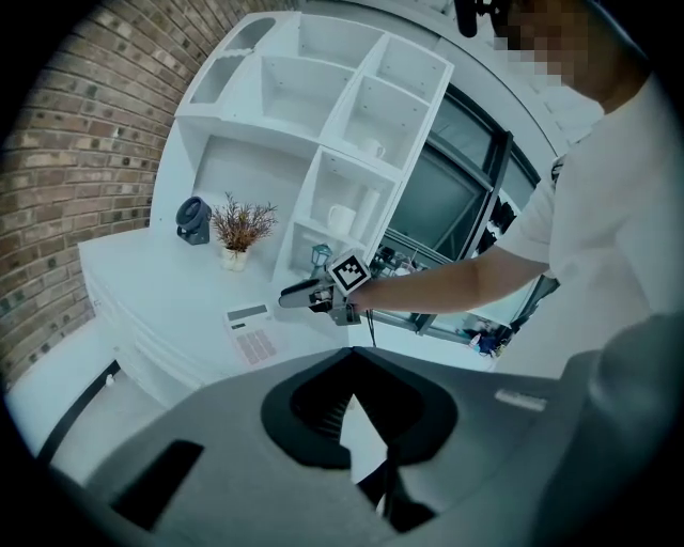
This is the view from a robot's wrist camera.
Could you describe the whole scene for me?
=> A white desk with built-in shelves stands against a brick wall, holding a small dark fan, a reddish-brown plant in a pale pot and a calculator. White cups sit on the shelves, and there are dark-framed windows to the right. A person in a white shirt extends an arm over the desk, with a device bearing a black-and-white marker at the hand.
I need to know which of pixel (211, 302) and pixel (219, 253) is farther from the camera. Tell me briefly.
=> That would be pixel (219, 253).
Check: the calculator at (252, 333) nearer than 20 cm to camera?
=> no
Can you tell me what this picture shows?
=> A person in a white shirt reaches a device with a square black-and-white marker over a white desk with shelves, beside a brick wall.
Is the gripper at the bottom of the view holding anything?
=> No, it doesn't appear to be holding anything.
